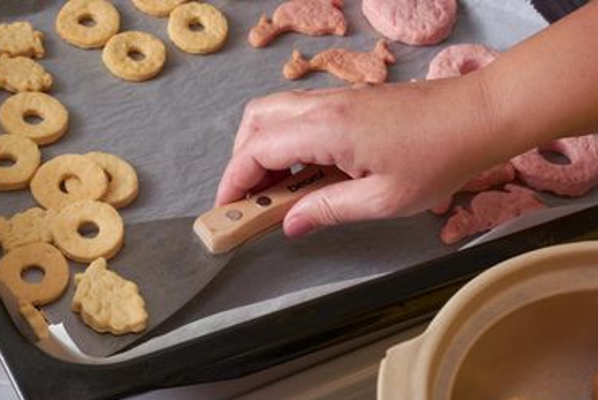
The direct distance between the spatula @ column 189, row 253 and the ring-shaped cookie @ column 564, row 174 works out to 23.7 cm.
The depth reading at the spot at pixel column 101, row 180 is 105.5 cm.
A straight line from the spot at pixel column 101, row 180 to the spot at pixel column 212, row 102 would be 10.5 cm long.
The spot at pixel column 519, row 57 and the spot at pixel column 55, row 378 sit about 30.3 cm from each other.
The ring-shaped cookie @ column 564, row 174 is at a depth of 108.2 cm.
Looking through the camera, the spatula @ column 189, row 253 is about 103.8 cm away.
